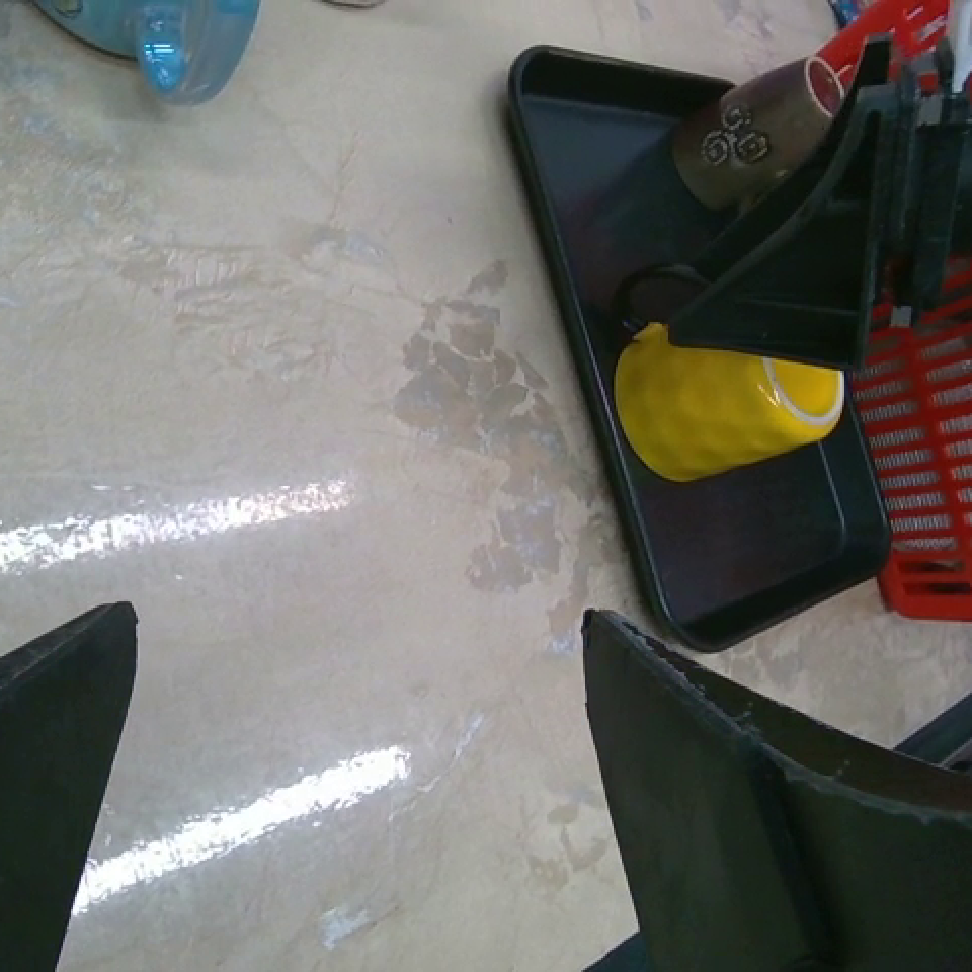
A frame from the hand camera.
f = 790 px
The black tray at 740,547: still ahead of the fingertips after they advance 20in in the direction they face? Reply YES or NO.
NO

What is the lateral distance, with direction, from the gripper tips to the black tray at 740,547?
right: 0.213m

